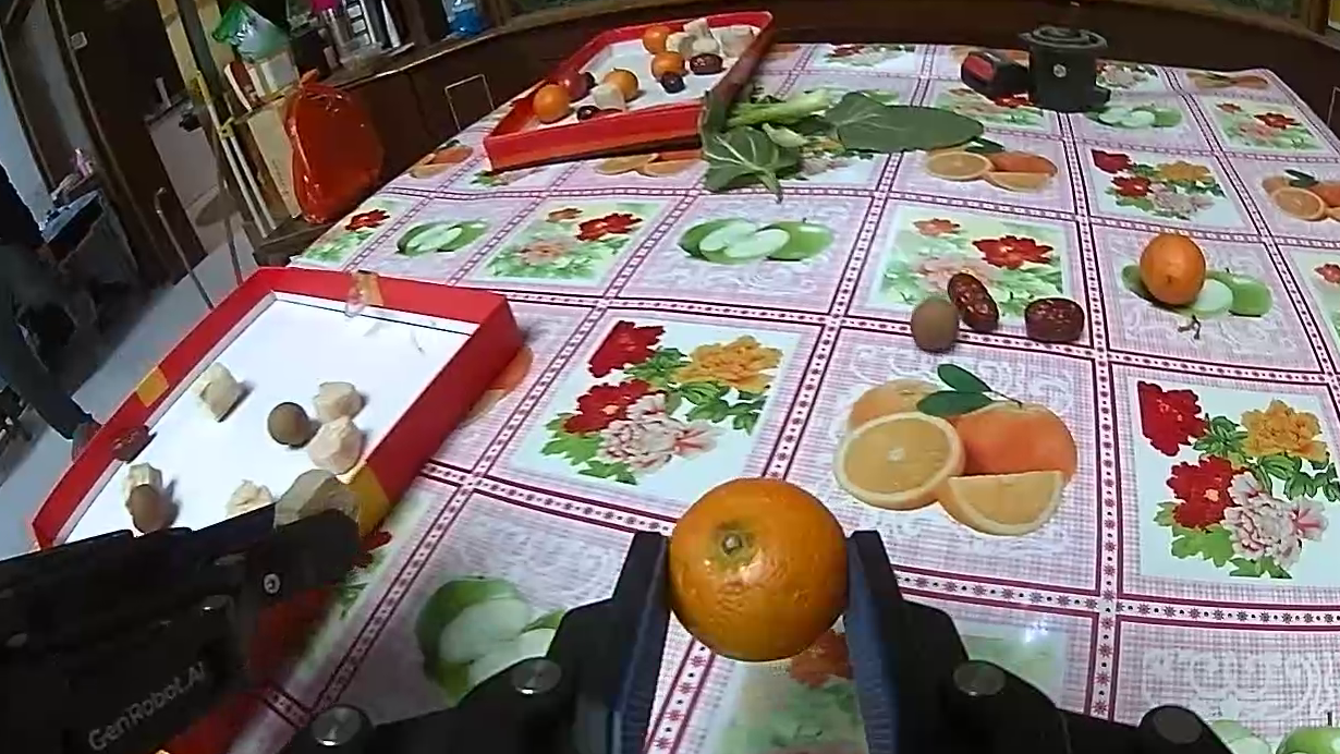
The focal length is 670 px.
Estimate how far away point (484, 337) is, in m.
0.298
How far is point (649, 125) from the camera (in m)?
0.466
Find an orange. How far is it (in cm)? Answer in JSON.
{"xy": [757, 569], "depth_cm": 10.6}
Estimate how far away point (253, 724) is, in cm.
17.7
